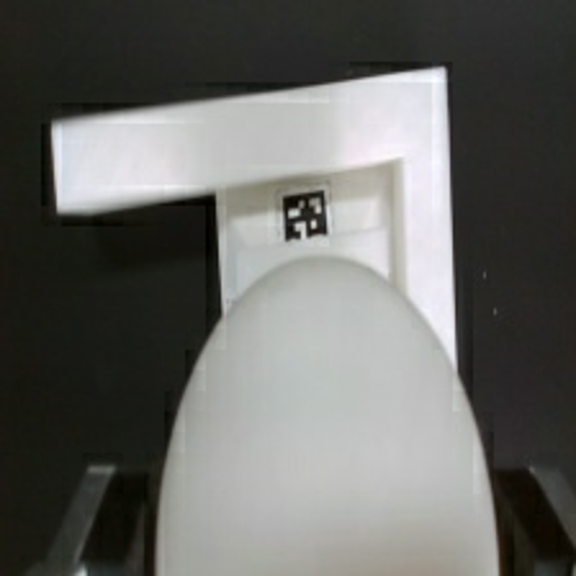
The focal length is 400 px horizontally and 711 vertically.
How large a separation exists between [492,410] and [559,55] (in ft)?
0.346

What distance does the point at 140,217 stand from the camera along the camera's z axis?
20.7cm

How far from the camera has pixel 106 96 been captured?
8.03 inches

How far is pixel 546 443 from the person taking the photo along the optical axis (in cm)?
21.1

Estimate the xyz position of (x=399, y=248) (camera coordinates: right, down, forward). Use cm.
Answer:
(4.9, -0.9, 18.5)

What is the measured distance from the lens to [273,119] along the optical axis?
0.173m

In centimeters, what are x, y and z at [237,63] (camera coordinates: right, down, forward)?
(-2.7, -6.2, 20.3)

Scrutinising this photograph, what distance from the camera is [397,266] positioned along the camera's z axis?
18.7 centimetres

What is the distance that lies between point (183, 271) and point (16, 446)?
4.03 inches

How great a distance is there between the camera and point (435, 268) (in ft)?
0.584

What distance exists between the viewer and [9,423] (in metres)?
0.212

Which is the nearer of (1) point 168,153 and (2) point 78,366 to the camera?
(1) point 168,153

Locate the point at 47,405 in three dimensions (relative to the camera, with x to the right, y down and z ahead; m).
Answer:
(-0.127, 0.036, 0.211)

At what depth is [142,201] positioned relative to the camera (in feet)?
0.676

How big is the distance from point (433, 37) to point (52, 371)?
0.706ft

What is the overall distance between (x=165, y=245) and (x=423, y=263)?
0.411 feet

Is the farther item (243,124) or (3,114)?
(3,114)

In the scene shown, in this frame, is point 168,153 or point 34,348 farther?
point 34,348

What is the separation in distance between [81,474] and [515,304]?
0.754 ft

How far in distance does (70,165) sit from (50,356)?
0.222 feet

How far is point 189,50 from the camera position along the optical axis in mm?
203
